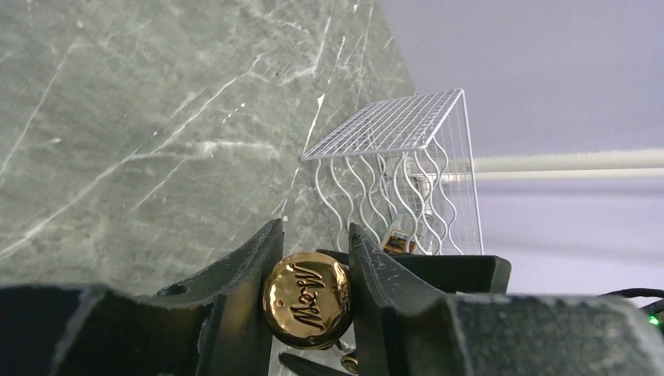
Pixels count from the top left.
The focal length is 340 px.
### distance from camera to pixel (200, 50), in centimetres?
around 28.5 centimetres

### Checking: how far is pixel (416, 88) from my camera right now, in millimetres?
around 757 millimetres

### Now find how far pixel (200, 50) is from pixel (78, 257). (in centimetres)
around 18.4 centimetres

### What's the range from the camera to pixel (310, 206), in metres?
around 0.412 metres

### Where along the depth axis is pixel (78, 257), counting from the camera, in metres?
around 0.208 metres

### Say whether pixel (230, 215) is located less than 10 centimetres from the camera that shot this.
no

